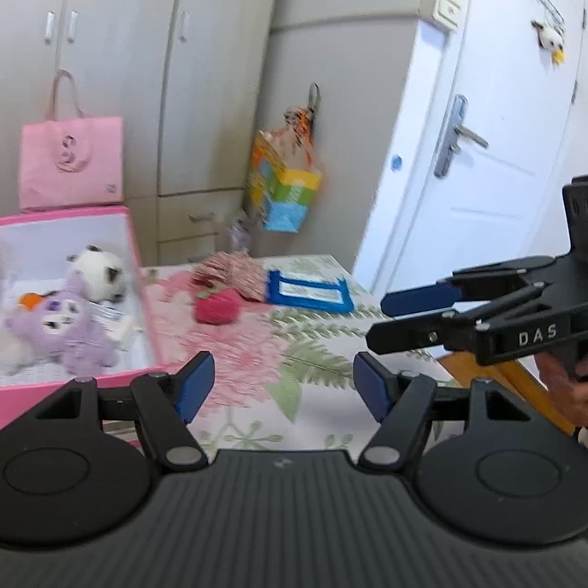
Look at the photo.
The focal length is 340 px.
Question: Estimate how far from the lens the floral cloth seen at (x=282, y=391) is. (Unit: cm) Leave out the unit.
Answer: 35.3

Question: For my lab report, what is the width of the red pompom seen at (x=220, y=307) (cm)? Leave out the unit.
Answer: 4.1

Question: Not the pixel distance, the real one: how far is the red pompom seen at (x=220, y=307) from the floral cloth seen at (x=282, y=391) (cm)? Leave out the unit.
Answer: 12.7

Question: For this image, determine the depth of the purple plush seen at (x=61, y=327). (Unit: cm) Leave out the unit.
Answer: 28.6

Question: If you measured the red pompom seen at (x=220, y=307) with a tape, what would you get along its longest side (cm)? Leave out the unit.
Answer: 5.8

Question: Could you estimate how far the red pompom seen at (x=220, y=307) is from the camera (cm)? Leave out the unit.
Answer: 40.5

